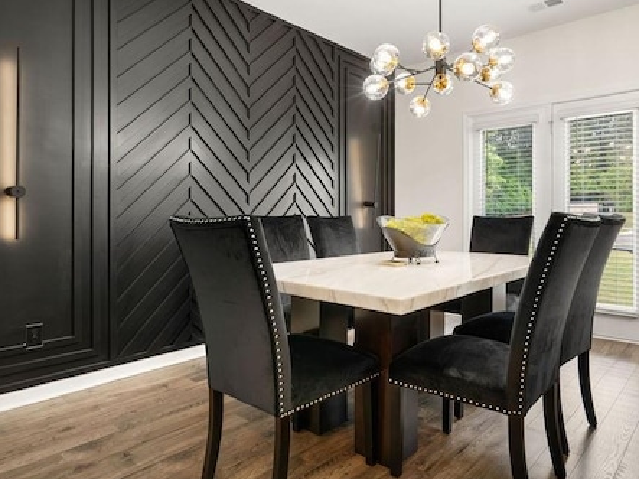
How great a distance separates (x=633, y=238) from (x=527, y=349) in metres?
2.89

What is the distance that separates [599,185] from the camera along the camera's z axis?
370cm

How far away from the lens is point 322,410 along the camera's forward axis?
211 cm

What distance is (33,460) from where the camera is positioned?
6.46 ft

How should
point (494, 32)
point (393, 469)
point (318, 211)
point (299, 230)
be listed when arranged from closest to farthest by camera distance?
point (393, 469) → point (494, 32) → point (299, 230) → point (318, 211)

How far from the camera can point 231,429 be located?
2.20 m

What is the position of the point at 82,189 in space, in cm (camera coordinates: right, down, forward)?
(-144, -30, 284)

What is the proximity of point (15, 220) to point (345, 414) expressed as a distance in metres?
2.07

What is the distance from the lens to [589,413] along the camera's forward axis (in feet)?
6.89

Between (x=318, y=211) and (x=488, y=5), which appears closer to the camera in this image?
(x=488, y=5)

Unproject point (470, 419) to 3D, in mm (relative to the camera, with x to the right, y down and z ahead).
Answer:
(758, 894, 2244)

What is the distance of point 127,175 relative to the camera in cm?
306

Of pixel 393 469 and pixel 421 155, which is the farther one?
pixel 421 155

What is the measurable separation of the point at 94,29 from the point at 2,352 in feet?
6.44

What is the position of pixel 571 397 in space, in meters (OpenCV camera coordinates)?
(1.42, 0.88, 2.49)

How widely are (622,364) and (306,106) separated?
3277 mm

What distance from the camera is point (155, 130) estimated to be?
3180 millimetres

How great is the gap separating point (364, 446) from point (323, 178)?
2951 mm

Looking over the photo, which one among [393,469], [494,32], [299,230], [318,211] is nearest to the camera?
[393,469]

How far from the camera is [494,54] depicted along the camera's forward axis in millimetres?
2401

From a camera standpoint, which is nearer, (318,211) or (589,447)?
(589,447)

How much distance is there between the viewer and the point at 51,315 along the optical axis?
2.74m

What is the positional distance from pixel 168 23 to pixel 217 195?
1241 millimetres
